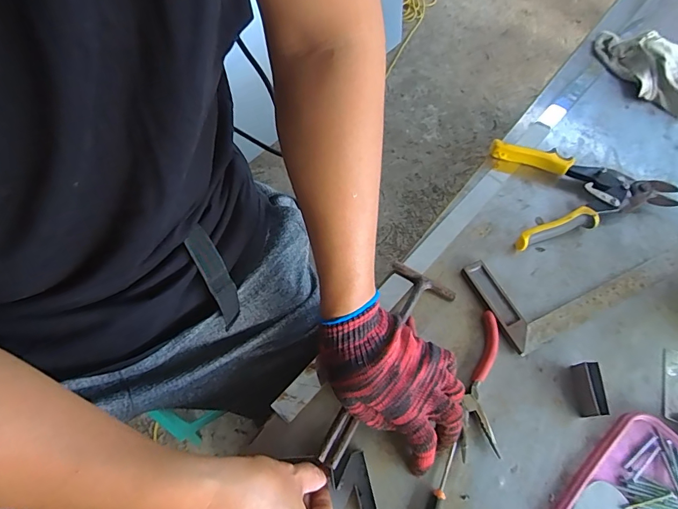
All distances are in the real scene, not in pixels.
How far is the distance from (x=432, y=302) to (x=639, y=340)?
0.767ft

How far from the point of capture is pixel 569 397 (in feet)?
1.459

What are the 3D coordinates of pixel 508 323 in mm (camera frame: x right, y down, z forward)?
(187, 76, 465)

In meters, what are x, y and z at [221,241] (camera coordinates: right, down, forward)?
(-0.115, -0.013, 0.407)

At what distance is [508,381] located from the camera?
1.463 ft

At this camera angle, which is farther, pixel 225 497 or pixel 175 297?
pixel 175 297

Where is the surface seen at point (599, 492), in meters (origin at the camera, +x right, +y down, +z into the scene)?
(0.246, 0.224, 0.399)

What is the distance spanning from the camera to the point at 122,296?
0.357 metres

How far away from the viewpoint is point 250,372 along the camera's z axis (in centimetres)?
46.5

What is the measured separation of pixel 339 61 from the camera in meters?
0.287

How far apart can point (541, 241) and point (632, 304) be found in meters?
0.122

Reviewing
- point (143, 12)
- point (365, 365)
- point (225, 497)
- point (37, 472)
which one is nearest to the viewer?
point (143, 12)

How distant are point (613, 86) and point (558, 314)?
1.358 feet

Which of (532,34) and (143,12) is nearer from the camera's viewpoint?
(143,12)

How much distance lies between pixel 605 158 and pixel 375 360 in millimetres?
458

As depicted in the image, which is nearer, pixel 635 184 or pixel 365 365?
pixel 365 365

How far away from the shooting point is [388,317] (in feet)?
1.380

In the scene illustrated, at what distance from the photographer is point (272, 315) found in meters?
0.455

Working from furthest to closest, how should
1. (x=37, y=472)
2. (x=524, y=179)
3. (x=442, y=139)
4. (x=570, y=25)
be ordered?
(x=570, y=25), (x=442, y=139), (x=524, y=179), (x=37, y=472)

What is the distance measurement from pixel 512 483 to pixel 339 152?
351 millimetres

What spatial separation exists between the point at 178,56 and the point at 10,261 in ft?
0.577

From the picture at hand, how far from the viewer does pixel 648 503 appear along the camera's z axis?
39.9cm

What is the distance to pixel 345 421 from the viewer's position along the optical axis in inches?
15.31
